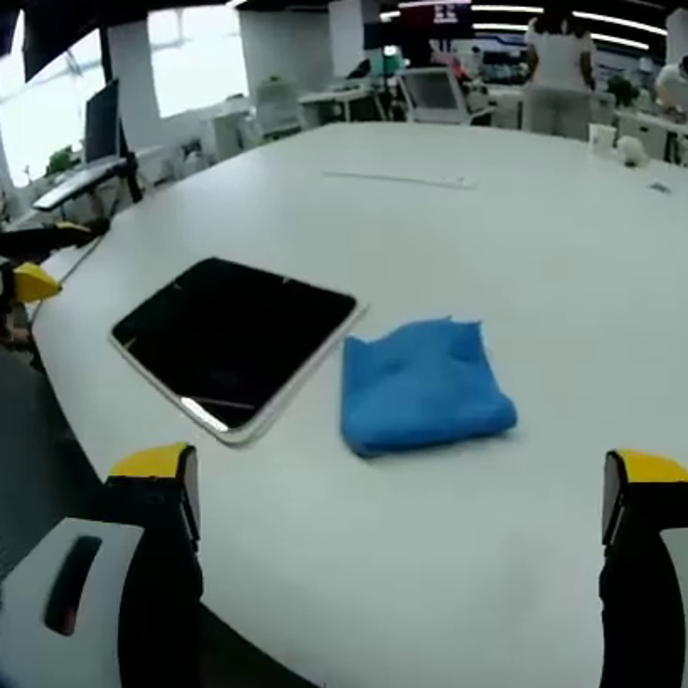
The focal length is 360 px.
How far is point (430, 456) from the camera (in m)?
0.185
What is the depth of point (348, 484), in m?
0.174
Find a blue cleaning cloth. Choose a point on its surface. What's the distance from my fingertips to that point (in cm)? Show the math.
Where the fingertips would meet: at (415, 440), depth ≈ 12.8 cm
Blue cleaning cloth: at (419, 387), depth ≈ 20.1 cm
Forward = object depth - fingertip depth = 20.1 - 12.8 = 7.3 cm
Right of the fingertips ≈ 0.8 cm
Down from the fingertips ≈ -0.2 cm
Distance = √(forward² + right² + down²) = √(7.3² + 0.8² + (-0.2)²) = 7.3 cm
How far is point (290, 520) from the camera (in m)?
0.155
